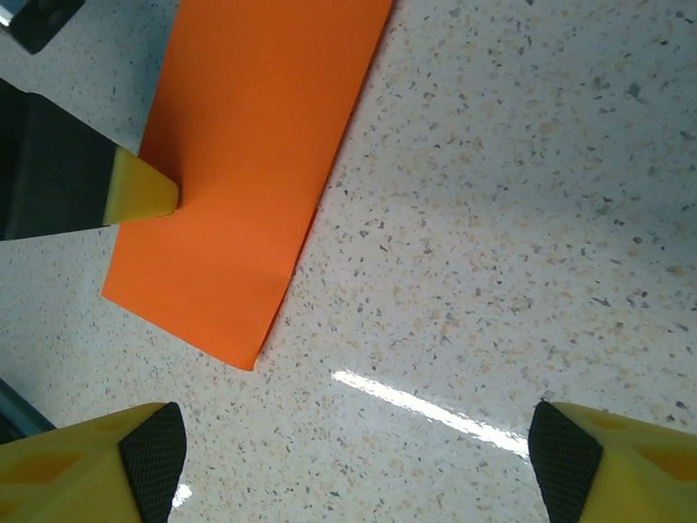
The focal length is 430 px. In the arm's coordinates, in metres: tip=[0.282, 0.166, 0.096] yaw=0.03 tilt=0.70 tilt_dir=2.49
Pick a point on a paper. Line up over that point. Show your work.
Paper: pixel (251, 163)
Spot straight below the gripper: (479, 346)
Error right in the picture ≈ -0.106 m
Error up in the picture ≈ 0.080 m
Picture right, in the arm's axes = (cos(yaw), sin(yaw)) = (cos(0.03), sin(0.03)) = (1.000, 0.030)
Picture up, in the arm's axes = (-sin(yaw), cos(yaw)) = (-0.030, 1.000)
Move = error right · picture right + error up · picture up = -0.106 · (1.000, 0.030) + 0.080 · (-0.030, 1.000) = (-0.108, 0.077) m
Target = tip + move = (0.282, 0.166) + (-0.108, 0.077) = (0.174, 0.243) m
Length of the move = √((-0.108)² + 0.077²) = 0.133 m
Lined up already (within 0.02 m)? 0.133 ≥ 0.02, so no
